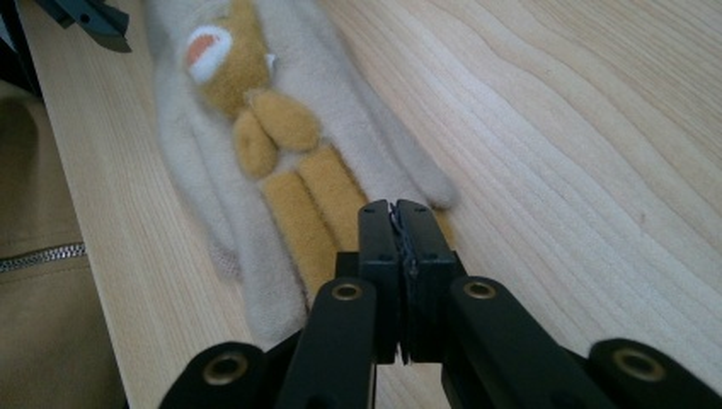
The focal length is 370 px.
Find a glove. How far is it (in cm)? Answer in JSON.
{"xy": [257, 128], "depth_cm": 14.7}
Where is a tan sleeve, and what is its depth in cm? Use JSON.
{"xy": [41, 282], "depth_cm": 19.7}
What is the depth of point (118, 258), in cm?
18.5
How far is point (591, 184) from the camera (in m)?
0.152
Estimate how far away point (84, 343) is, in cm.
19.1
